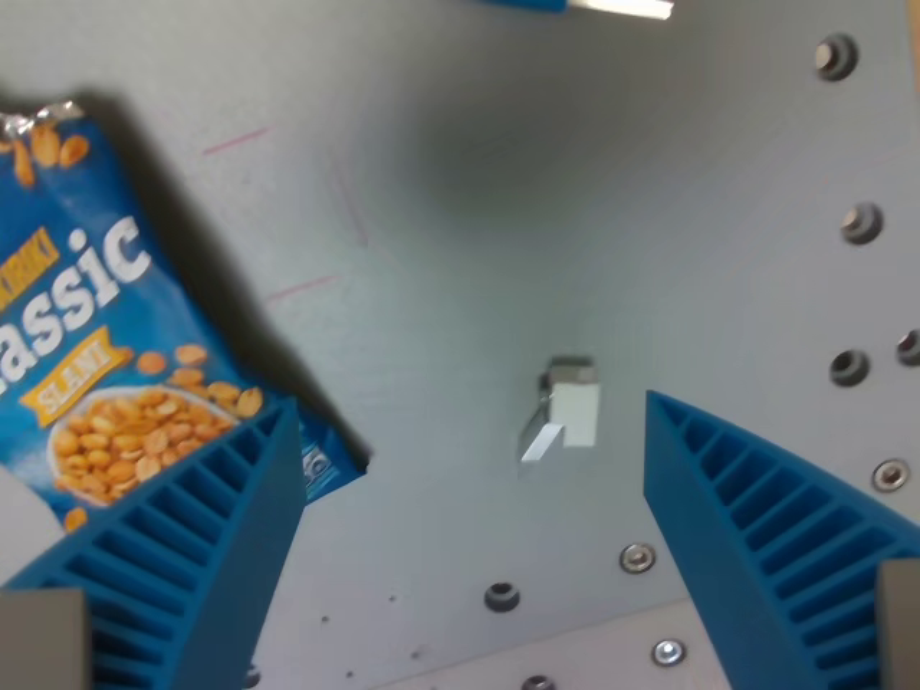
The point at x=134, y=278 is 40 mm above the table.
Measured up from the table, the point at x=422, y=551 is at 0 mm.
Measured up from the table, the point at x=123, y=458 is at 33 mm.
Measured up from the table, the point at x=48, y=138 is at 33 mm.
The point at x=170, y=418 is 34 mm above the table.
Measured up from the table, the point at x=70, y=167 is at 34 mm.
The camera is 368 mm above the table.
